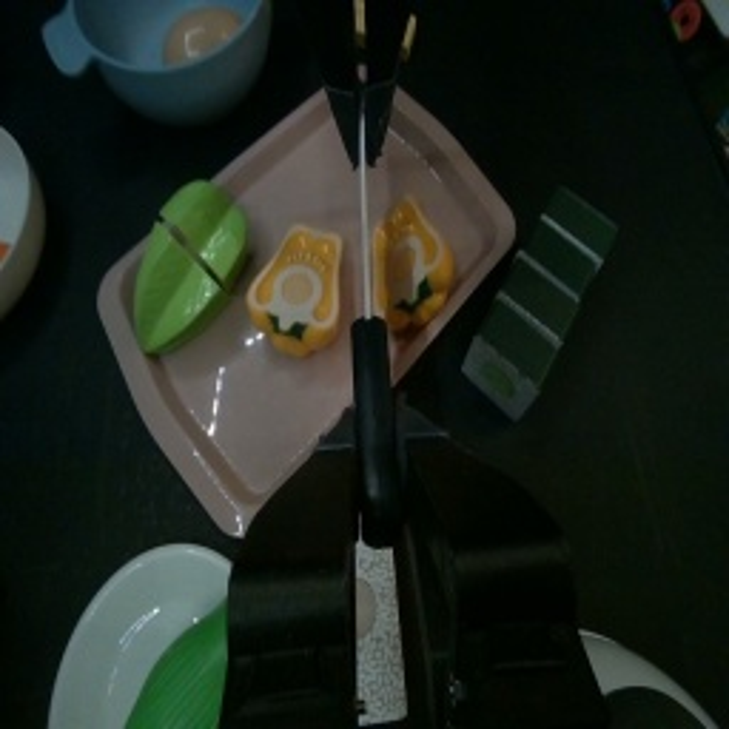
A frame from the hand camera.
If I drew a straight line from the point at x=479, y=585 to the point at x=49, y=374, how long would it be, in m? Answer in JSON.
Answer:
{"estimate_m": 0.288}
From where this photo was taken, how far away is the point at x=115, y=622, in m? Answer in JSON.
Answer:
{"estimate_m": 0.208}
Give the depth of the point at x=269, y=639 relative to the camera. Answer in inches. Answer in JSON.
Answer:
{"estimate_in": 2.7}
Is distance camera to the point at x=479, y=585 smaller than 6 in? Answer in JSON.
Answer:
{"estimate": true}
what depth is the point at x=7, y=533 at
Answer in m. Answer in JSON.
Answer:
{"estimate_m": 0.244}
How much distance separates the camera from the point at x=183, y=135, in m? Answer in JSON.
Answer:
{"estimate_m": 0.315}
